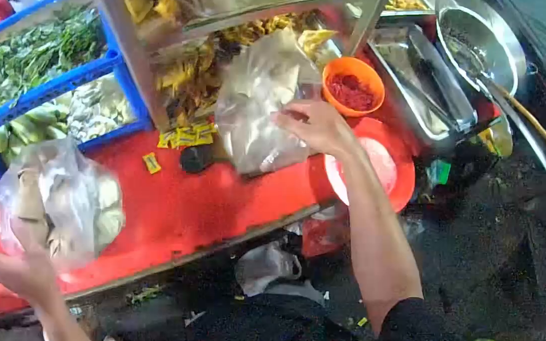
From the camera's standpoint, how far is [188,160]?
604 mm

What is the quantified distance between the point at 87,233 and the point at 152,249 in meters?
0.144

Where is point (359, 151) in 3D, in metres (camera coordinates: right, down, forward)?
(0.127, -0.029, 0.436)

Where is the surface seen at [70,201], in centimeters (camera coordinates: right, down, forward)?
(-32.3, 4.7, 41.6)

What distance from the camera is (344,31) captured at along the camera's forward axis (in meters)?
0.803

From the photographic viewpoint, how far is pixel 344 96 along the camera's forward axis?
703 mm

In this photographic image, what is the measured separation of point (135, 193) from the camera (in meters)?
0.579

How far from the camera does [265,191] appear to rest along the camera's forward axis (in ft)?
2.092

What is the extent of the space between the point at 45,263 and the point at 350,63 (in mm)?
736

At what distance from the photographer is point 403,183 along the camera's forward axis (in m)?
0.666

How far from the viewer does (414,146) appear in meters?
0.711

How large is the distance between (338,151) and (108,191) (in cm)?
41.3

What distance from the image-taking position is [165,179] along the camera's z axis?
1.969ft

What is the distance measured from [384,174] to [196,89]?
0.442 m

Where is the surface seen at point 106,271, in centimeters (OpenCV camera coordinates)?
(-33.3, 20.8, 53.8)

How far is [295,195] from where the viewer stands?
0.649 metres
